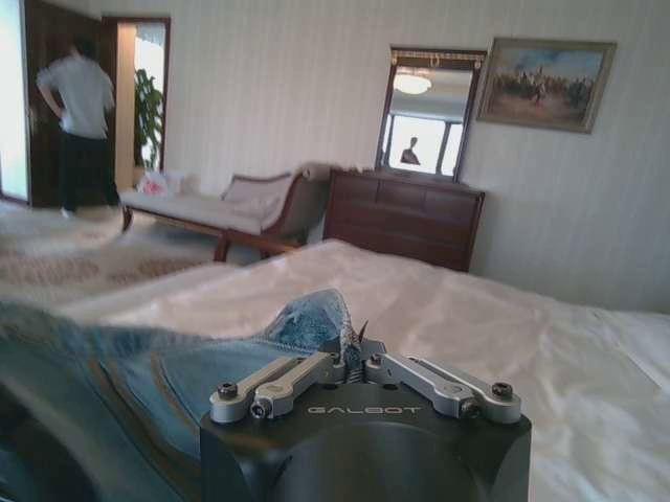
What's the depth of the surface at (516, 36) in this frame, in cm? 298.4 cm
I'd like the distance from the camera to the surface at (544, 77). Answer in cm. 295.3 cm
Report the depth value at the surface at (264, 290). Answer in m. 1.054 m
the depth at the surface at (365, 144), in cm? 354.2 cm
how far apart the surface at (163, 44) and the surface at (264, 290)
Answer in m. 4.061 m
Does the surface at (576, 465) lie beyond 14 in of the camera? yes
